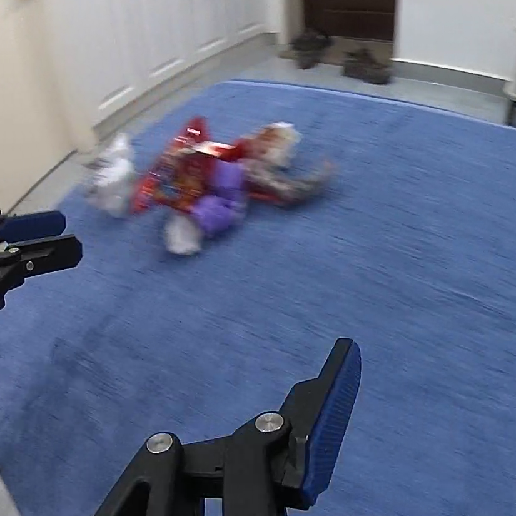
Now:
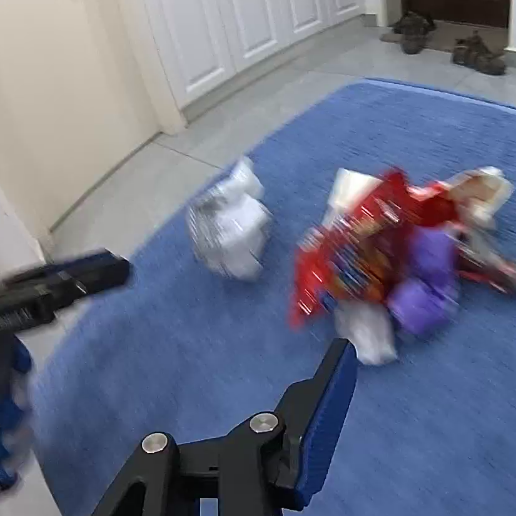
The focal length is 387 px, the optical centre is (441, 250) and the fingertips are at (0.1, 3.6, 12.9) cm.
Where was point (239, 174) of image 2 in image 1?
[117, 144]
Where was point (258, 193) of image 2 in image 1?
[130, 157]
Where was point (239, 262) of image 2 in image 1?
[111, 200]
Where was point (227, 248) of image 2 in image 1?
[103, 189]
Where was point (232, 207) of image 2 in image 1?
[110, 166]
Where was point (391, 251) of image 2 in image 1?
[199, 177]
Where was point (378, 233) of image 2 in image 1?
[184, 158]
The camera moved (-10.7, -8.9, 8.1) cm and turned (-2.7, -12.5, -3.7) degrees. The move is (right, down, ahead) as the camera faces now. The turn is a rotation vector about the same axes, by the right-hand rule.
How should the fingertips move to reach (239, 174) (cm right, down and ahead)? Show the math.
Match in image 1: (117, 144)
Lens distortion: too large to triangulate
Estimated depth ≈ 26.5 cm
Right of the camera ≈ -15.6 cm
Down from the camera ≈ -5.9 cm
Offset = (right, down, depth) − fingertips = (-15.6, -5.9, 26.5) − (0.1, 3.6, 12.9) = (-15.7, -9.5, 13.6) cm
Between the fingers? no
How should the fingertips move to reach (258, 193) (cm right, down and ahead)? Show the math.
Match in image 1: (130, 157)
Lens distortion: too large to triangulate
Estimated depth ≈ 27.2 cm
Right of the camera ≈ -14.1 cm
Down from the camera ≈ -4.4 cm
Offset = (right, down, depth) − fingertips = (-14.1, -4.4, 27.2) − (0.1, 3.6, 12.9) = (-14.2, -8.0, 14.3) cm
Between the fingers? no
